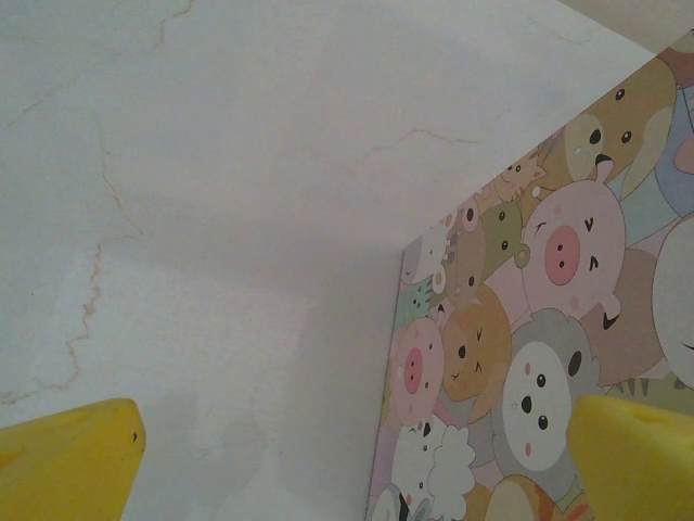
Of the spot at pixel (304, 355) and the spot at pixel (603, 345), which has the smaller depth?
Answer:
the spot at pixel (603, 345)
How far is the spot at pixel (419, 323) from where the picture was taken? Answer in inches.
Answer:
10.5 inches
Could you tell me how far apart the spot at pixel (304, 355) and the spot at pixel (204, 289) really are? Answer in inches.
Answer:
3.1 inches
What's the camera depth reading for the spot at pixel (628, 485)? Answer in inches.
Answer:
2.9 inches
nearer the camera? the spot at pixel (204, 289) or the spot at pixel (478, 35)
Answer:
the spot at pixel (204, 289)
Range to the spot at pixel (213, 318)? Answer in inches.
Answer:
10.6 inches
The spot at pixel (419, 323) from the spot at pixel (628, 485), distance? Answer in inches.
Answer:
7.6 inches
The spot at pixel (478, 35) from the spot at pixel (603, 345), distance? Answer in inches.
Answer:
16.9 inches
